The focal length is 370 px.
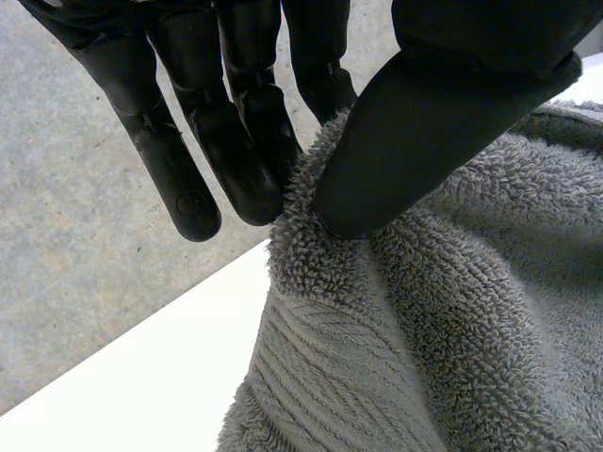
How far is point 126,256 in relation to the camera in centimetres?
56.7

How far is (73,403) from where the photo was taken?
445 mm

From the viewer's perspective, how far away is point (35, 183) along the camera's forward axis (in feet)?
1.676

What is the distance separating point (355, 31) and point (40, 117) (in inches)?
21.40

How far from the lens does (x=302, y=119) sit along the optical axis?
0.665 m

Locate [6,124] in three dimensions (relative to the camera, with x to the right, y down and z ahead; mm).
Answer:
(-397, -140, 491)

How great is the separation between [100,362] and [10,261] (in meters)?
0.187

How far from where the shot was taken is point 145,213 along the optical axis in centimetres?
57.3

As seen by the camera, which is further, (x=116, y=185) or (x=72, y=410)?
(x=116, y=185)

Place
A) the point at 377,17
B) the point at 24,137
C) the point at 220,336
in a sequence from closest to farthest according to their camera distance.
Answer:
the point at 220,336 < the point at 24,137 < the point at 377,17

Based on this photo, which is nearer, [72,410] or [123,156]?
[72,410]

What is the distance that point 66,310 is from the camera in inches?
21.33

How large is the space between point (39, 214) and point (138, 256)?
144mm

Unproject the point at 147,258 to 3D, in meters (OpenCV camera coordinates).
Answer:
(-0.244, 0.046, 0.580)

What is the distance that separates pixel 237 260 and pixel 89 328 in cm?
24.4

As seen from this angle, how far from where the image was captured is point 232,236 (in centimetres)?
63.2

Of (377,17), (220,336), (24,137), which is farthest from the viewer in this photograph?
(377,17)

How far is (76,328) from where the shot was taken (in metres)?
0.549

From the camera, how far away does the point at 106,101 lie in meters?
0.537

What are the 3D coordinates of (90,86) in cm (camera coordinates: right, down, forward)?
(-30.3, -20.6, 52.6)

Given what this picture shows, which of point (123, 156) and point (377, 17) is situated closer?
point (123, 156)

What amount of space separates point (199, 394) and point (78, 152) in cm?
39.1

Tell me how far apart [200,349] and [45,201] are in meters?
0.316
